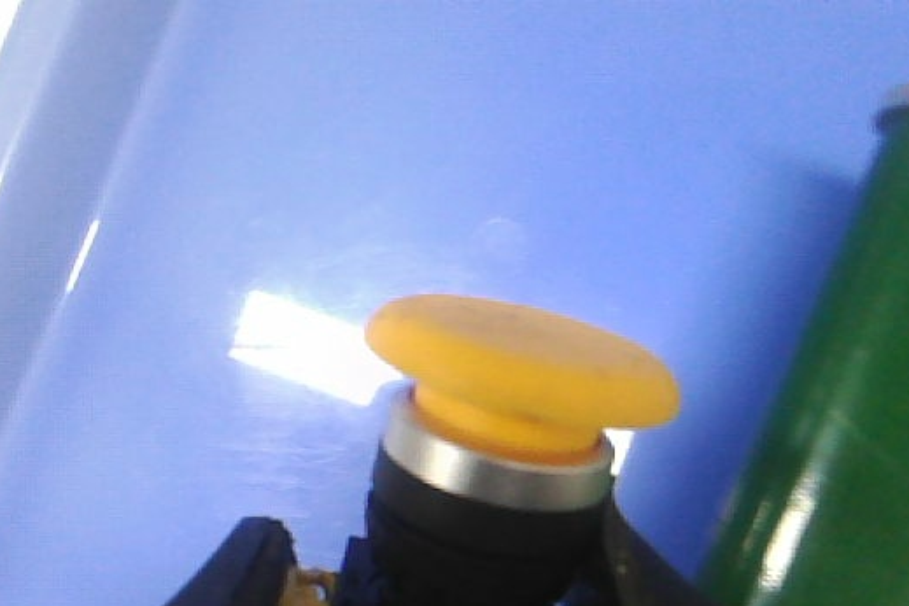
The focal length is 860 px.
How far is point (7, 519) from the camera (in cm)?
23.6
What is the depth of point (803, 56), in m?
0.228
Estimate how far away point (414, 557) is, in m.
0.106
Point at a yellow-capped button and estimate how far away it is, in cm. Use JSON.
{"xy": [522, 384], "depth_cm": 10.6}
